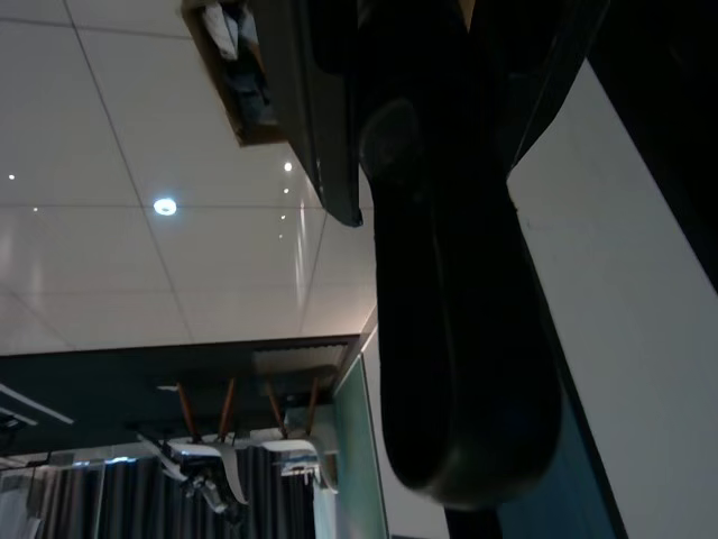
How far is the surface at (629, 139) from where the picture was taken? Answer in a sentence.
Answer: It's roughly 75.8 cm from the lens.
distance camera the surface at (227, 75)
Tell me briefly.
Answer: Maybe 83.2 cm.
Is the surface at (226, 99) nearer to the camera than the surface at (687, 222), or the other way round? Tell me briefly.
Answer: The surface at (687, 222), I think.
what's the real distance the surface at (247, 143) to the surface at (74, 63)
Tell me briefly.
Answer: About 38.7 cm apart.
the depth at the surface at (74, 63)? Answer in a sentence.
Answer: I'd say 90.2 cm.
Range to the surface at (247, 143)? Answer in a sentence.
Answer: Its depth is about 90.5 cm.
